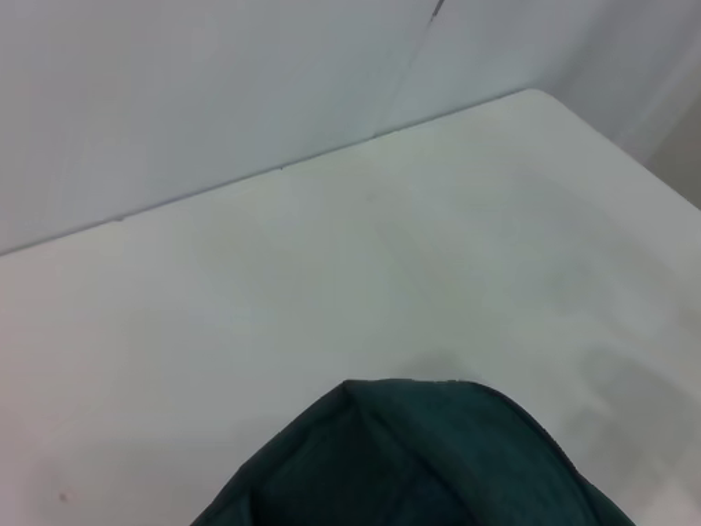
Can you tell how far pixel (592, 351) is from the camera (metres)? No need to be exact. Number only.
0.56

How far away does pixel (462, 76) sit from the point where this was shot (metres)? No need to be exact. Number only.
0.67

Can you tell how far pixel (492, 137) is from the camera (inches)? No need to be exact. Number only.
28

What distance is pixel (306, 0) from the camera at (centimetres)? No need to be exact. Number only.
45

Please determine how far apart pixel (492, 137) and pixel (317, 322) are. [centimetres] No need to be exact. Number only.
31

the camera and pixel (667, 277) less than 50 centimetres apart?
no

